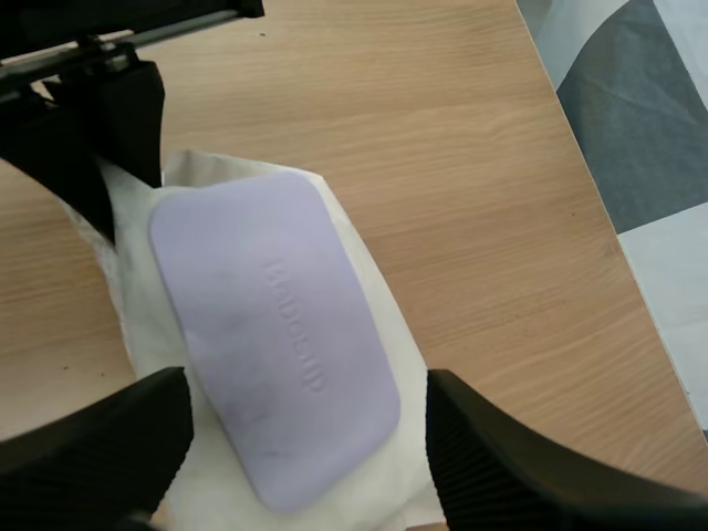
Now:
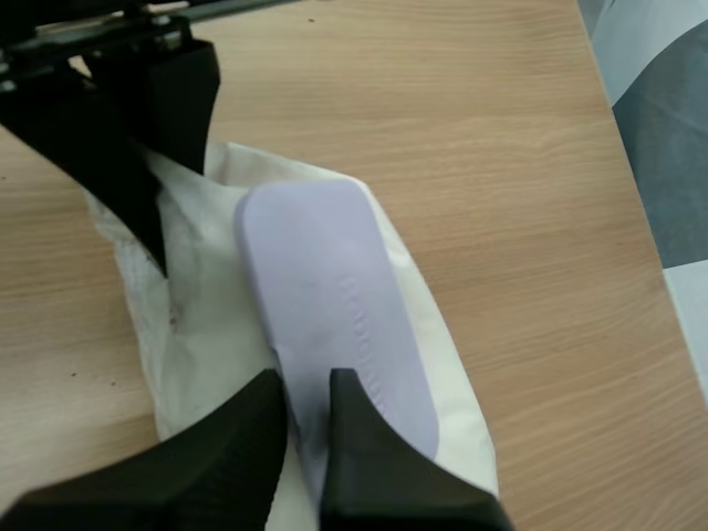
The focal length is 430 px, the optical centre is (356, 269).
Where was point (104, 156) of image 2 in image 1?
[69, 159]
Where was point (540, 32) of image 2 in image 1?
[480, 26]
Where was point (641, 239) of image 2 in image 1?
[593, 208]
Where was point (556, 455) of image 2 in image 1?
[526, 413]
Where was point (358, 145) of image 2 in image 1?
[315, 143]
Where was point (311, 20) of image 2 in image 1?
[262, 34]
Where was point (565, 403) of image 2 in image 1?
[531, 364]
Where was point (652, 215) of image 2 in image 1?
[602, 185]
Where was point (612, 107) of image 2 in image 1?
[556, 91]
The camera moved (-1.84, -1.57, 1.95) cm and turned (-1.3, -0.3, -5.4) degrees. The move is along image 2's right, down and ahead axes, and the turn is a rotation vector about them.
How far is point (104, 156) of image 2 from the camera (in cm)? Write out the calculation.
Match in image 1: (69, 159)
Lens distortion: small
Corrected for the turn = (69, 159) rotated by (1.3, 0.3, 5.4) degrees = (82, 122)
Parallax in y = 122 - 156 = -34 px
Pixels from centre = 122 - 269 = -147 px
Depth = (focal length * move down - pixels from centre * move ahead) / parallax = (430 * (-1.57) - (-147) * 1.95) / (-34) = (-675.1 - (-286.65)) / (-34) = -388.45 / (-34) = 11.4 cm
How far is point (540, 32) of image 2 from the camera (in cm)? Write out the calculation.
Match in image 1: (480, 26)
Lens distortion: small
Corrected for the turn = (480, 26) rotated by (1.3, 0.3, 5.4) degrees = (507, 26)
Parallax in x = 507 - 540 = -33 px
Pixels from centre = 507 - 356 = 151 px
Depth = (focal length * move right - pixels from centre * move ahead) / parallax = (430 * (-1.84) - 151 * 1.95) / (-33) = (-791.2 - 294.45) / (-33) = -1085.65 / (-33) = 32.9 cm
